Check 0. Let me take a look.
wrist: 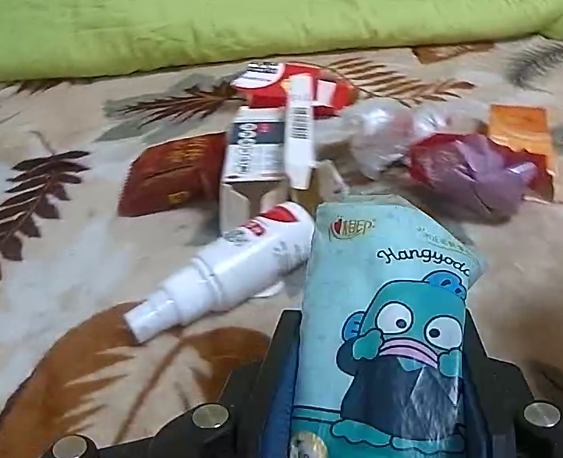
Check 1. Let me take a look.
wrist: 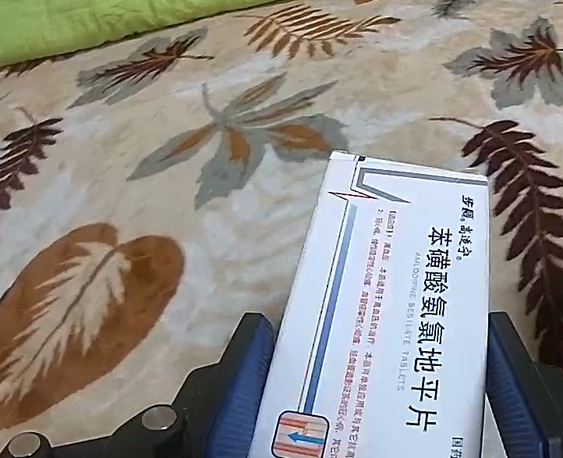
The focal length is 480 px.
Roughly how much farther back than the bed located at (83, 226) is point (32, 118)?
Looks like 11.4 centimetres.
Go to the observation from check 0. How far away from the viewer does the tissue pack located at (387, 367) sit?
9.1 centimetres.
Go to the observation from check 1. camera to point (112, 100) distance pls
Estimated at 41.6 centimetres.
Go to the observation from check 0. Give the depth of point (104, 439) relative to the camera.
Close to 16.2 centimetres.
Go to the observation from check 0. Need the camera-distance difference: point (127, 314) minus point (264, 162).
About -5.4 centimetres.
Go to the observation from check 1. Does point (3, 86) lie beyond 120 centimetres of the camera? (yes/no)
No
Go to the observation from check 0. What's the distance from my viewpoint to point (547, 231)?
It's 25.0 centimetres away.
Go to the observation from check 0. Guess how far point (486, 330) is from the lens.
19.6 centimetres, roughly.
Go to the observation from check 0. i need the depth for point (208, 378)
18.8 centimetres or so.
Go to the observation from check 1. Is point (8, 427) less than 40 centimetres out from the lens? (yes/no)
Yes
